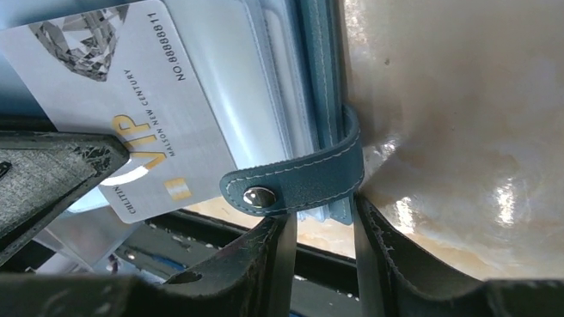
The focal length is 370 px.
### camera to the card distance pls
about 125 millimetres

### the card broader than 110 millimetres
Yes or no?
no

